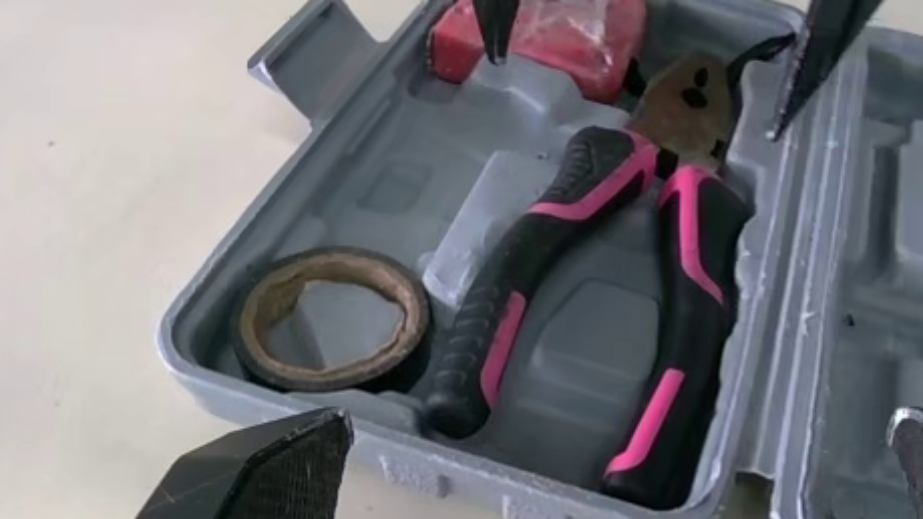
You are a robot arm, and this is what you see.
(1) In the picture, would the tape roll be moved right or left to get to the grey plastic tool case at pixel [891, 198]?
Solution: right
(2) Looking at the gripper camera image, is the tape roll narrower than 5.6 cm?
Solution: yes
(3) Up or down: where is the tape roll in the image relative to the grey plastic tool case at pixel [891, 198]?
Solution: down
